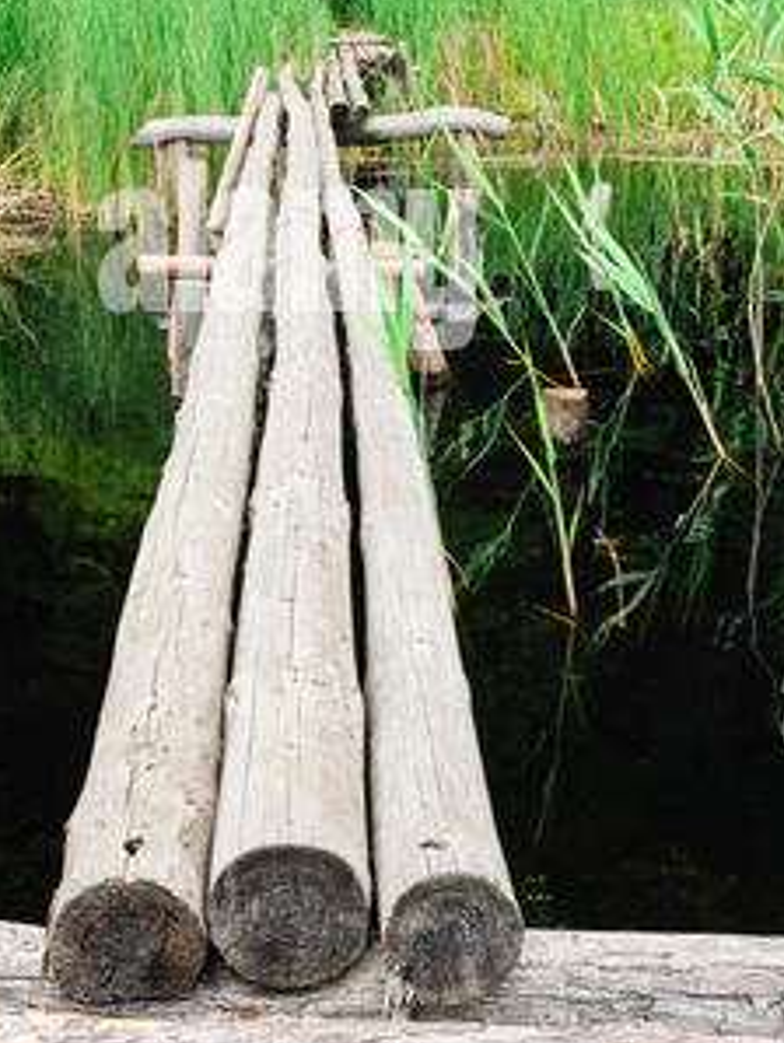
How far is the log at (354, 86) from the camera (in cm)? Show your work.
Opposite edges: (343, 43), (362, 119)
Actual size ≈ 38.8 cm
Apparent size = √((362 - 343)² + (119 - 43)²) = 78 px
Focal length ≈ 1670 px
Distance = focal length · actual size / apparent size = 1670 · 38.8 / 78 = 830.7 cm
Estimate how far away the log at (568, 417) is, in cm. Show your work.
Opposite edges: (565, 386), (565, 449)
Actual size ≈ 17.8 cm
Apparent size = 449 - 386 = 63 px
Distance = focal length · actual size / apparent size = 1670 · 17.8 / 63 = 471.8 cm
